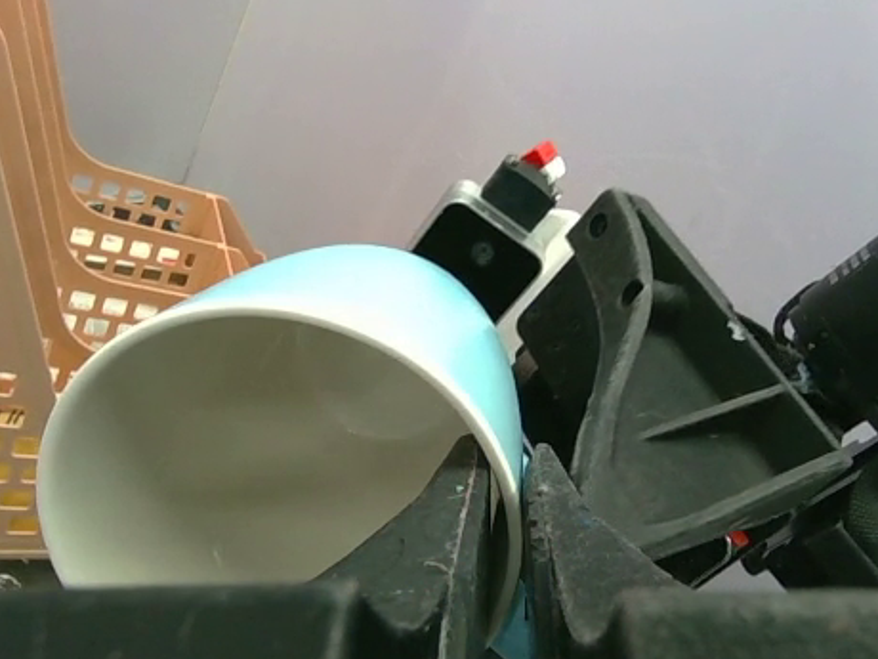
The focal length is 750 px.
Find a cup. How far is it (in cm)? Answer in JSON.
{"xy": [266, 421], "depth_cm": 18.0}
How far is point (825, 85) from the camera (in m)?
0.498
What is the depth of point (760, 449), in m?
0.187
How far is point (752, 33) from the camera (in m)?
0.511
